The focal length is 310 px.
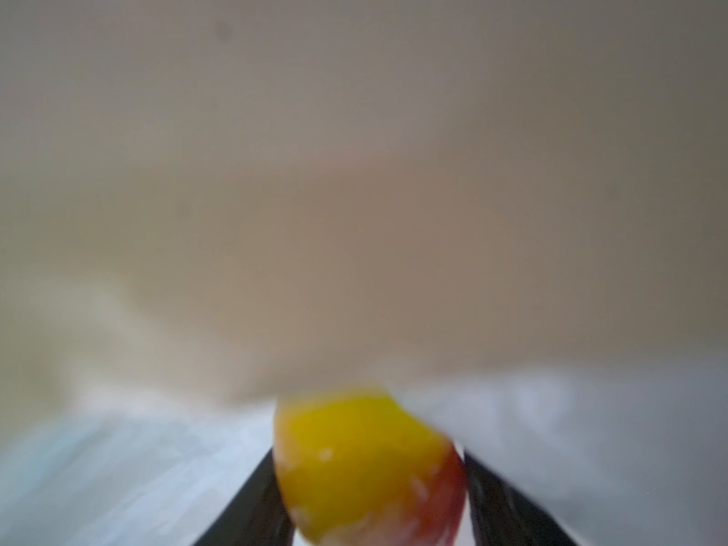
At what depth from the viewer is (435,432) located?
7.8 centimetres

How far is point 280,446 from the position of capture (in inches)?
2.96

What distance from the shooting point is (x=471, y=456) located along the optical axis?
7.8 centimetres

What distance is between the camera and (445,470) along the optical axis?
0.246ft

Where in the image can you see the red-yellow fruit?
[360,467]

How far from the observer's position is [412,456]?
7.4 centimetres

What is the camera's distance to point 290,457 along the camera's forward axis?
7.3 cm

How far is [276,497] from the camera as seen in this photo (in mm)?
71

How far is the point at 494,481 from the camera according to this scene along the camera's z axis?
7.0 cm
